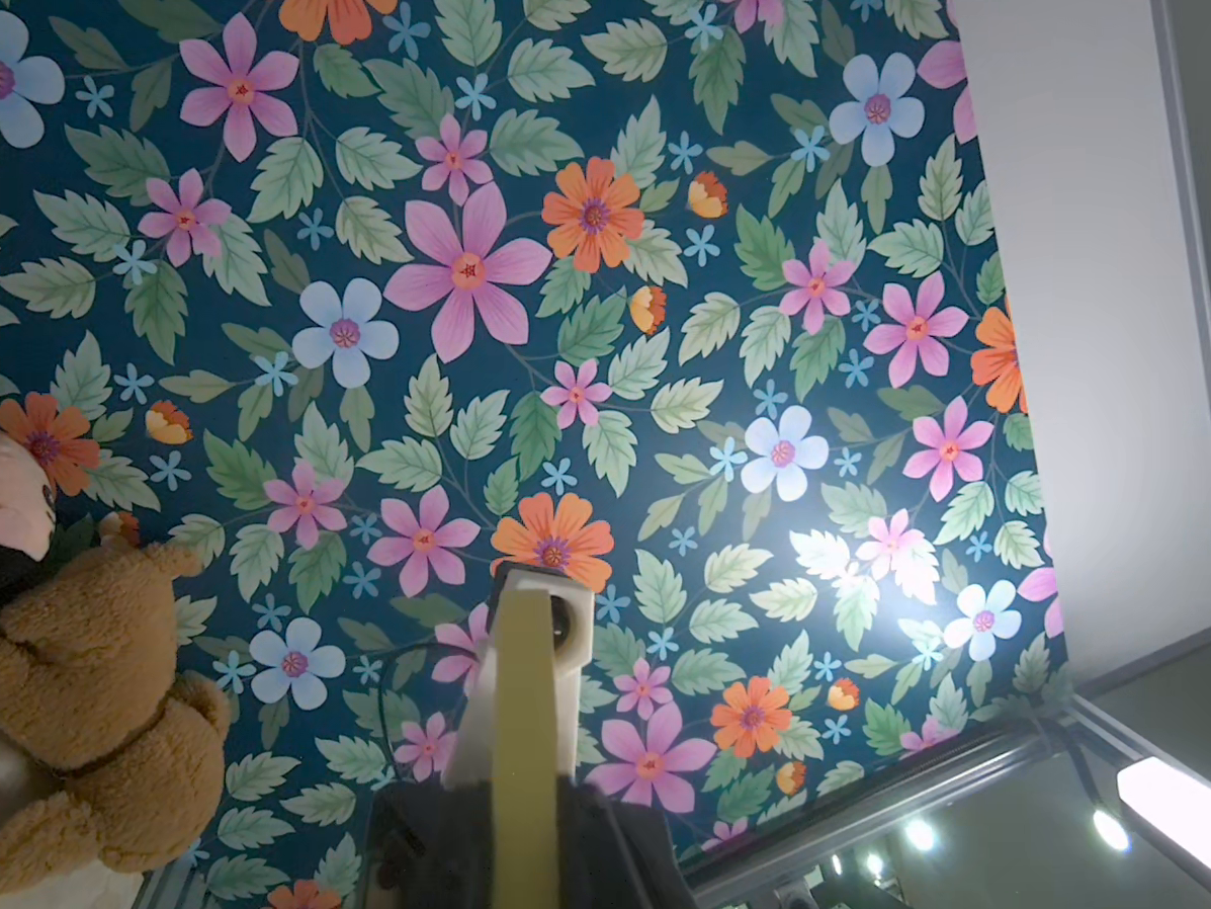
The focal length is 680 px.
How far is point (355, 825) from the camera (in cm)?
70.0
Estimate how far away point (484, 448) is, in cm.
62.5
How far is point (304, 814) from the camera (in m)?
0.690
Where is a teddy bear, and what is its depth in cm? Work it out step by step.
Location: (78, 684)
Edge pixels: (41, 585), (142, 871)
Size in pixels = √((142 − 41)² + (871 − 585)²) = 303 px
Actual size ≈ 22.9 cm
Depth = focal length × actual size ÷ size in pixels = 680 × 22.9 ÷ 303 = 51.4 cm
